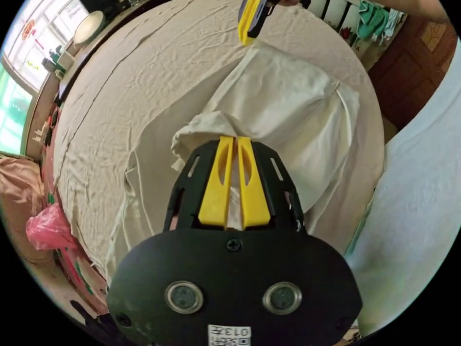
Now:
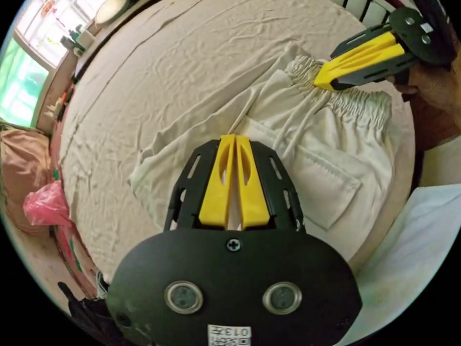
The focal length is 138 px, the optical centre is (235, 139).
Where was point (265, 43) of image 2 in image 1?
[228, 49]
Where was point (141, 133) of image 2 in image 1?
[131, 137]
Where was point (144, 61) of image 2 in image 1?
[126, 77]
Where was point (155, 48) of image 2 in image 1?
[135, 64]
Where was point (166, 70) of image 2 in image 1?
[147, 82]
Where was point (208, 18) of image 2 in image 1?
[180, 32]
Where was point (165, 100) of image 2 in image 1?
[150, 107]
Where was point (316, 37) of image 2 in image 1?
[273, 37]
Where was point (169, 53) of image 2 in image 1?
[149, 67]
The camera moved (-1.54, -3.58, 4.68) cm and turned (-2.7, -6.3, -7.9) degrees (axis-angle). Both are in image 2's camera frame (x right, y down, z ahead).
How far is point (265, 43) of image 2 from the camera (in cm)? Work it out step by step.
In image 1: (228, 49)
Lens distortion: too large to triangulate
Depth by eye ≈ 25.0 cm
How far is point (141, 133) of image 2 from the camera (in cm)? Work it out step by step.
In image 1: (131, 137)
Lens distortion: too large to triangulate
Depth by eye ≈ 23.5 cm
